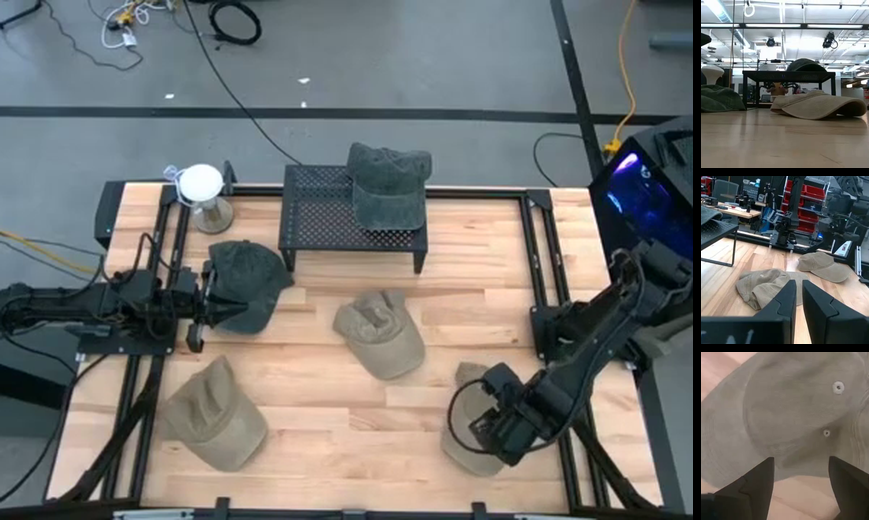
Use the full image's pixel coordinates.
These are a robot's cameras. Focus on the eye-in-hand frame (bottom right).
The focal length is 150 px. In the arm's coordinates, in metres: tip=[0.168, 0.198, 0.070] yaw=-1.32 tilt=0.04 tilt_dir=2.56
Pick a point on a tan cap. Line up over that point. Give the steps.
Tan cap: pixel (789, 417)
Spot straight below the gripper: (800, 444)
Gap right in the picture ≈ -0.010 m
Gap up in the picture ≈ 0.024 m
Picture right, in the arm's axes = (cos(yaw), sin(yaw)) = (cos(-1.32), sin(-1.32)) = (0.248, -0.969)
Picture up, in the arm's axes = (-sin(yaw), cos(yaw)) = (0.969, 0.248)
Move = gap right × picture right + gap up × picture up = -0.010 × (0.248, -0.969) + 0.024 × (0.969, 0.248) = (0.021, 0.016) m
New position = tip + move = (0.168, 0.198) + (0.021, 0.016) = (0.189, 0.214) m
Distance to move = √(0.021² + 0.016²) = 0.026 m
Already lined up (within 0.02 m)? 0.026 ≥ 0.02, so no
